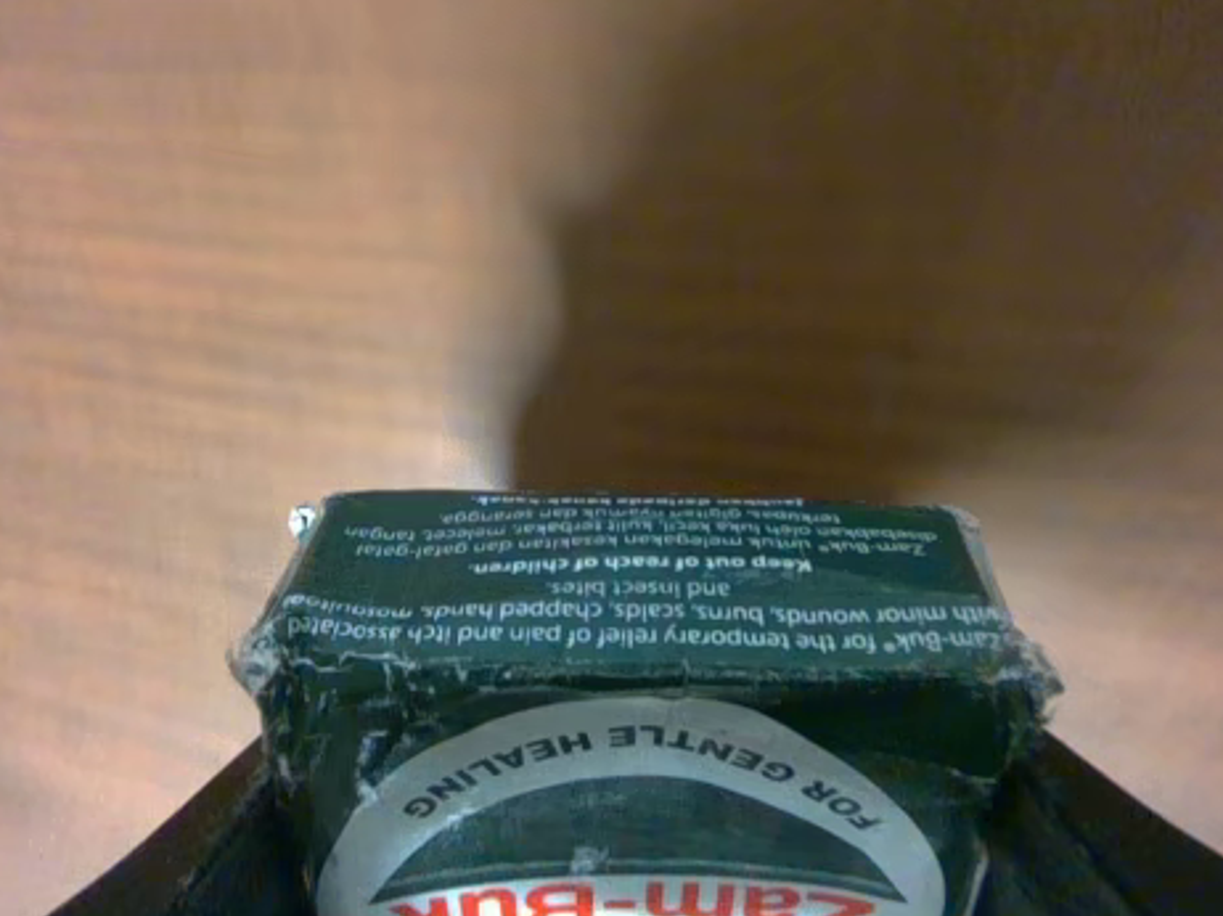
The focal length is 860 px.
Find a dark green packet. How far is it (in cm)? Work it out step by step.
Pixel: (639, 708)
Edge pixels: (260, 708), (1044, 708)
Size in the image = 1044 − 260 = 784 px
Actual size ≈ 6.0 cm
Distance from the camera = focal length × actual size ÷ size in the image = 860 × 6.0 ÷ 784 = 6.6 cm
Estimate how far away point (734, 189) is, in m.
0.116
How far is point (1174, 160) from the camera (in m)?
0.105
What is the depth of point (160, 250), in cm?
13.4
